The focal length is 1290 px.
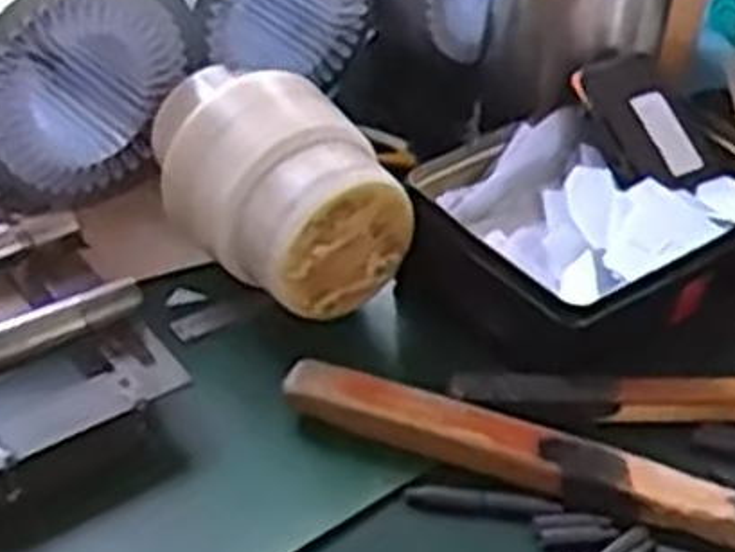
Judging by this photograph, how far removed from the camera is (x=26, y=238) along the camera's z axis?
0.710 meters

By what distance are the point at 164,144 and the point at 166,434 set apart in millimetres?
178

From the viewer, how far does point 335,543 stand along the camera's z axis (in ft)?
2.023

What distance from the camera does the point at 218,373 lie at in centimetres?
69.7

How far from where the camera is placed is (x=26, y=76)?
0.747 metres

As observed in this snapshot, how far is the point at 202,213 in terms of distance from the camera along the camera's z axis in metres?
0.697

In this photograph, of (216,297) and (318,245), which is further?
(216,297)

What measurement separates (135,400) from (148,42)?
0.248m

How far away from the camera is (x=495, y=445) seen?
2.113ft

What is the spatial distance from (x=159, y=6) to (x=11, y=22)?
0.324 feet

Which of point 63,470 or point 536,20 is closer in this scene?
point 63,470

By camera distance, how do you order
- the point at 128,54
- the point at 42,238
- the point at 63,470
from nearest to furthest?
the point at 63,470 → the point at 42,238 → the point at 128,54

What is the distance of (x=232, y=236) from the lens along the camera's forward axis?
698 millimetres

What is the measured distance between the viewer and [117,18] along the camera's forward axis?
76.4 centimetres

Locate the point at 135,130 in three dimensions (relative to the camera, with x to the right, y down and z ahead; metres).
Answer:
(-0.146, -0.092, 0.818)

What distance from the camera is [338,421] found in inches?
25.91

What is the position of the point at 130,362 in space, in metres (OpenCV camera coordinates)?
(-0.122, 0.044, 0.666)

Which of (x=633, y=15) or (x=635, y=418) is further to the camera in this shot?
(x=633, y=15)

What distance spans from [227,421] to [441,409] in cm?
11.0

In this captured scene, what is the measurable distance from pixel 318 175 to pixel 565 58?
24.9 cm

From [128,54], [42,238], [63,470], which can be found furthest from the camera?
[128,54]

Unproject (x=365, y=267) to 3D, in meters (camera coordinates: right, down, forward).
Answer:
(-0.001, -0.005, 0.711)

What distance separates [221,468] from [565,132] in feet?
1.002
